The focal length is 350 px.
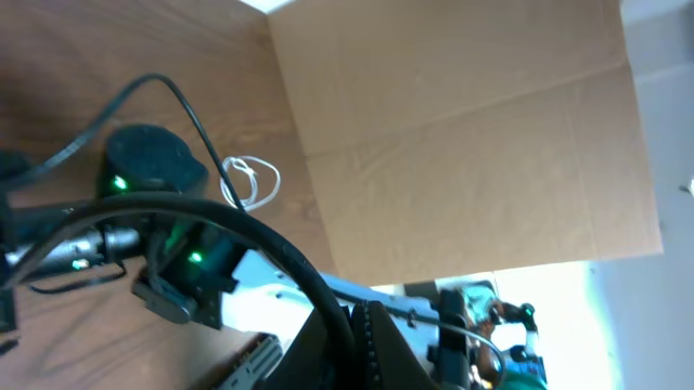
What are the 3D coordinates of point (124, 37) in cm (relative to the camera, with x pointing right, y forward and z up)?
(-35.0, 54.2, 24.6)

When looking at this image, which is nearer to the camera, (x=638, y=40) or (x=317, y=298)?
(x=317, y=298)

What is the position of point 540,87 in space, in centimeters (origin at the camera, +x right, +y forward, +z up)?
(41.7, 76.3, 23.6)

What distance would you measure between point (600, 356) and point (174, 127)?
377.0cm

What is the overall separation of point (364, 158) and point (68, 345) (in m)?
0.71

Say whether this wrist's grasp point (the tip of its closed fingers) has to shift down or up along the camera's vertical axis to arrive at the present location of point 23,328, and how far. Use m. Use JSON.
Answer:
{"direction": "down", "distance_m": 0.106}

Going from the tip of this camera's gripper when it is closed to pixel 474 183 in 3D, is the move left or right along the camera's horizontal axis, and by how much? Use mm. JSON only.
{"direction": "right", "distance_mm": 305}

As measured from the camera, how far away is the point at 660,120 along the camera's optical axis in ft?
8.50

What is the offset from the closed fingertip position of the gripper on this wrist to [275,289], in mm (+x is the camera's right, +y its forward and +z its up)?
(-61, 205, -47)

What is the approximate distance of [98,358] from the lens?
423 mm

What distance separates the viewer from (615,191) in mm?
756

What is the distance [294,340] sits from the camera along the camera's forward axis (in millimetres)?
69

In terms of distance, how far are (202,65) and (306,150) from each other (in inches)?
14.60

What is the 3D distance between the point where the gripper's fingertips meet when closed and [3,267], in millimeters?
255

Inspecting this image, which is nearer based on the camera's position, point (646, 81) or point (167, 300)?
point (167, 300)

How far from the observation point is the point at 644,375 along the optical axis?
9.590 feet

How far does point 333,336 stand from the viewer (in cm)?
7.5

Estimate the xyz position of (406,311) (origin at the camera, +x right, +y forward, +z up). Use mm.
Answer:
(51, 315, -104)

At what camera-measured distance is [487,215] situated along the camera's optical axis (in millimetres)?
861

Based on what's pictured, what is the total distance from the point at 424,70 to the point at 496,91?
6.74 inches

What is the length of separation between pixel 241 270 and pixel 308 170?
713mm

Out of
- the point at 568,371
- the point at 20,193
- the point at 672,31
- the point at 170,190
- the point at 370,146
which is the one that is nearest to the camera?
the point at 170,190

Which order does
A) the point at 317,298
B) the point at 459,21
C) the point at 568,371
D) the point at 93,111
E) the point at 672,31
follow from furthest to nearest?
the point at 568,371 > the point at 672,31 > the point at 459,21 > the point at 93,111 > the point at 317,298

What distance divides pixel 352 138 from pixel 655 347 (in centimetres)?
344.9

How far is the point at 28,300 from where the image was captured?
37.4cm

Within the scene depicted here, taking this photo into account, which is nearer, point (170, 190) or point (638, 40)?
point (170, 190)

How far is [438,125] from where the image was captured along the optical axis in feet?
2.81
